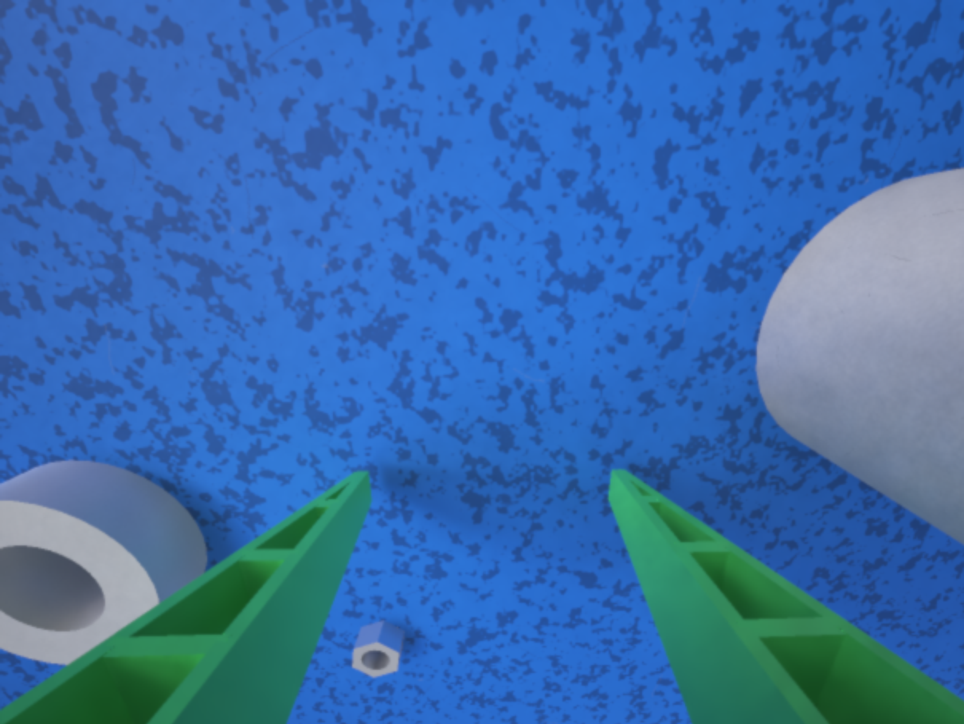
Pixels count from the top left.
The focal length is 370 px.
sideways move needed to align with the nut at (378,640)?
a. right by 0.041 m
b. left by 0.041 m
b
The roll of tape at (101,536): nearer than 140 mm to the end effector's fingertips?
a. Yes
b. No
a
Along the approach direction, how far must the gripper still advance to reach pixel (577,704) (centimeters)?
0.6 cm.
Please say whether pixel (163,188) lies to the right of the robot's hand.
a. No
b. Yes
a
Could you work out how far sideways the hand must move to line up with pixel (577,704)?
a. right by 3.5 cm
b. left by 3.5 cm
a
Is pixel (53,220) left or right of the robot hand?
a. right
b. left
b
